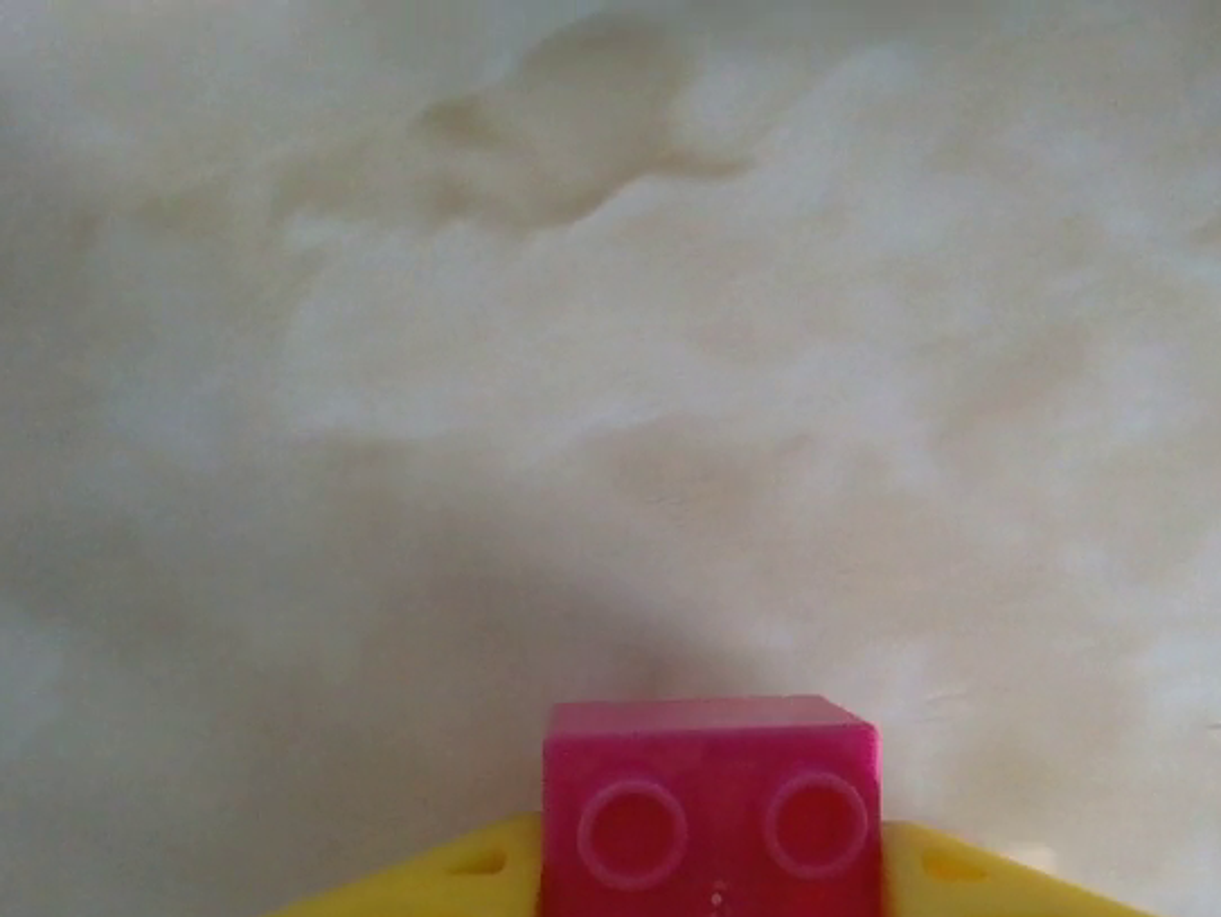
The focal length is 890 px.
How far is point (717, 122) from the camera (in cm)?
12.8
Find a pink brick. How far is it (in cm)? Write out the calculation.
Location: (713, 828)
Opposite edges: (544, 890), (879, 883)
Size in pixels = sqrt((879 - 544)^2 + (890 - 883)^2) = 335 px
Real size ≈ 3.0 cm
Distance from the camera = focal length * real size / size in pixels = 890 * 3.0 / 335 = 8.0 cm
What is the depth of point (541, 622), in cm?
11.6
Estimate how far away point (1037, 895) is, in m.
0.074
